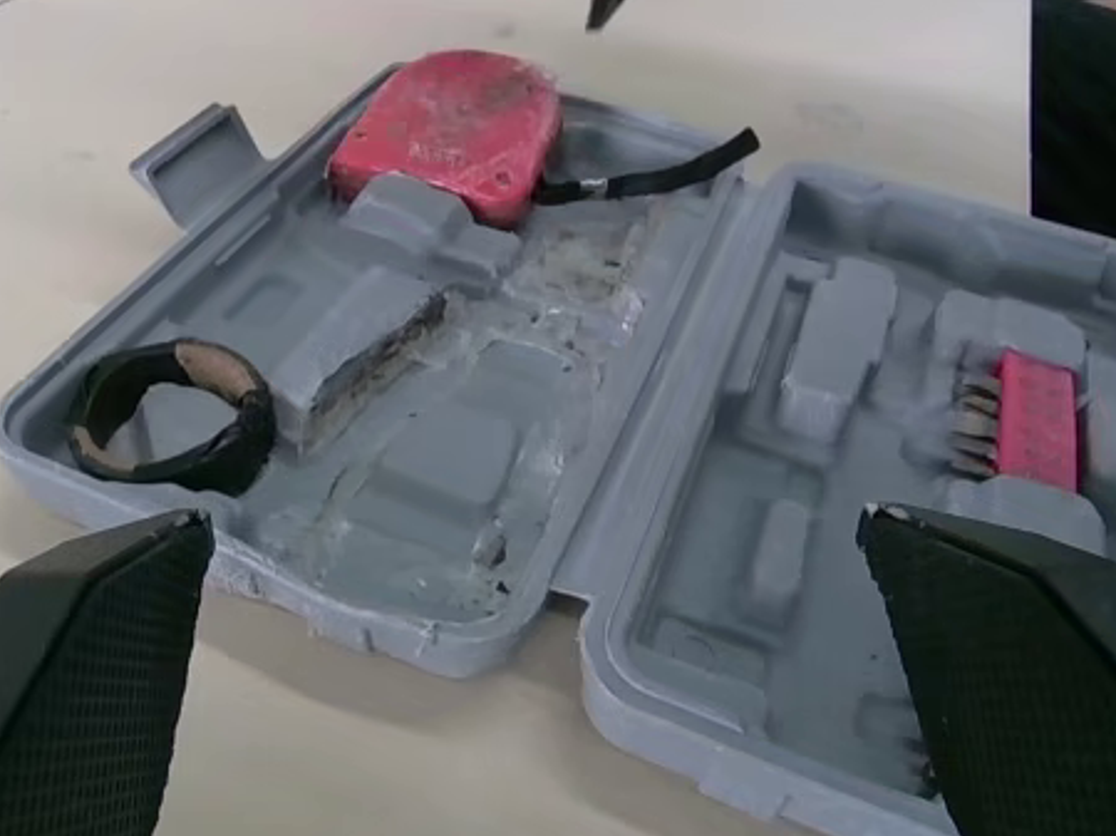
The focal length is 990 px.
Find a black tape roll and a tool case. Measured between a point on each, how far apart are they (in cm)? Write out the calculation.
Black tape roll: at (226, 465), depth ~ 20.6 cm
Tool case: at (633, 408), depth ~ 22.1 cm
Gap in the image plane ~ 8.9 cm
Depth gap = 22.1 - 20.6 = 1.5 cm
Total distance = sqrt(gap in the image plane**2 + depth gap**2) = sqrt(8.9**2 + 1.5**2) = 9.0 cm
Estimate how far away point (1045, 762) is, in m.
0.072
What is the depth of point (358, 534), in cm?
20.4
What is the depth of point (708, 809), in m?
0.170
